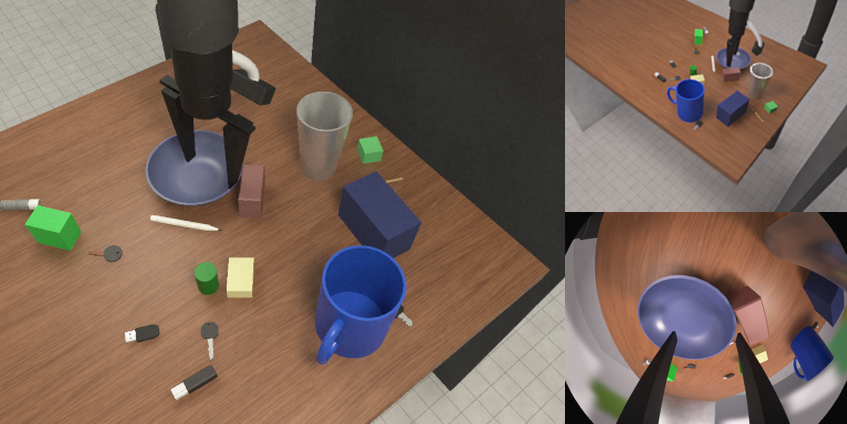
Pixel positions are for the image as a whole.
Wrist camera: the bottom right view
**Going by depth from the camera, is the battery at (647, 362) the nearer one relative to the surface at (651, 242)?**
no

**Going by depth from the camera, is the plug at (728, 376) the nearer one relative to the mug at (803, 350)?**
no

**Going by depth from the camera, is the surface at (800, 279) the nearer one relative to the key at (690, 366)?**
yes

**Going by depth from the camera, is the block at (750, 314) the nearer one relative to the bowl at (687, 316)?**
yes

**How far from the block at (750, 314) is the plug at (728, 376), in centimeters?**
about 24.1 cm

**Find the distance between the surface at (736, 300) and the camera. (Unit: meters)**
about 0.097 m

